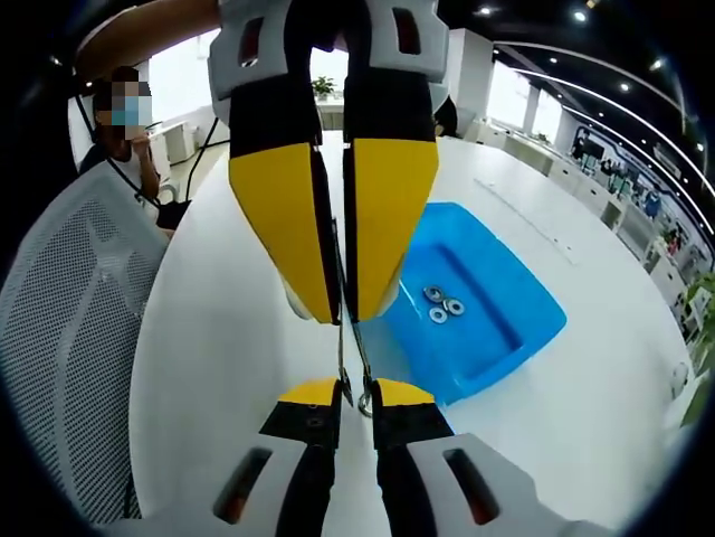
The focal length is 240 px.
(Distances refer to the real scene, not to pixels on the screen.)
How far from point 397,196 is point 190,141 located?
15.056 feet

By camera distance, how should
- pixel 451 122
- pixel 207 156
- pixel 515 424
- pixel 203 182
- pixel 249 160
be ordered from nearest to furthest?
pixel 249 160 < pixel 515 424 < pixel 203 182 < pixel 451 122 < pixel 207 156

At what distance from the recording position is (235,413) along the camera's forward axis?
119 millimetres

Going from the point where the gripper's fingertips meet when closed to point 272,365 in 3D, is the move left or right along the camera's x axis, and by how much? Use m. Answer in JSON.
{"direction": "left", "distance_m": 0.065}

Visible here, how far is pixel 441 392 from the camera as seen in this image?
0.385ft

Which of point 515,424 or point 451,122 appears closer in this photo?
point 515,424

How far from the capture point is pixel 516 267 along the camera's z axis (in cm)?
17.0

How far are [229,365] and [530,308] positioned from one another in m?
0.239

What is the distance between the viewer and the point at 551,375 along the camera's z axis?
0.145 metres

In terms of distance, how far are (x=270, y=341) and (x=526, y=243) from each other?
1.172 feet

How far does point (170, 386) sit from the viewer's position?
119mm

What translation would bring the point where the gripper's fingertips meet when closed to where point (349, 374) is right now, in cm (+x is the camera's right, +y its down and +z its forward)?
(-1.1, 0.6, 2.4)

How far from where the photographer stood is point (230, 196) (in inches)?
12.85

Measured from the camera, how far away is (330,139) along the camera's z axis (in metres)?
0.599

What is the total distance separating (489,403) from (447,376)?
7.0cm

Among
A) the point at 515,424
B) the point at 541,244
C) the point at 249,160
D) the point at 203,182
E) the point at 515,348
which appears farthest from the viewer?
the point at 203,182

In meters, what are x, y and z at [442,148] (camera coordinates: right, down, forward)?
(0.267, -0.401, 0.651)

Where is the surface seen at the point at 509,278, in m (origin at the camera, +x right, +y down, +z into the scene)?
(0.132, 0.004, 0.178)

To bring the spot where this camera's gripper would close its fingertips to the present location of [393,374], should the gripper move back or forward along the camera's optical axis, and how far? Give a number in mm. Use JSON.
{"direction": "forward", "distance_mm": 26}

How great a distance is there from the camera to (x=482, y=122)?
8.393ft

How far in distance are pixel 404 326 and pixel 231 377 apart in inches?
4.95

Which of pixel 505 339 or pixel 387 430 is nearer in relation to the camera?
pixel 387 430

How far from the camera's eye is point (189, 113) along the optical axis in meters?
2.585

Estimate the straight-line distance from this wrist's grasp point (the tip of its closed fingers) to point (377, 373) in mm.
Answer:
28

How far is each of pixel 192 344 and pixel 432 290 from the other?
210mm

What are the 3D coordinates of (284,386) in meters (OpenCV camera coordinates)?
(-0.050, 0.075, 0.139)

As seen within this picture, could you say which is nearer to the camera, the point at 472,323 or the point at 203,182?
the point at 472,323
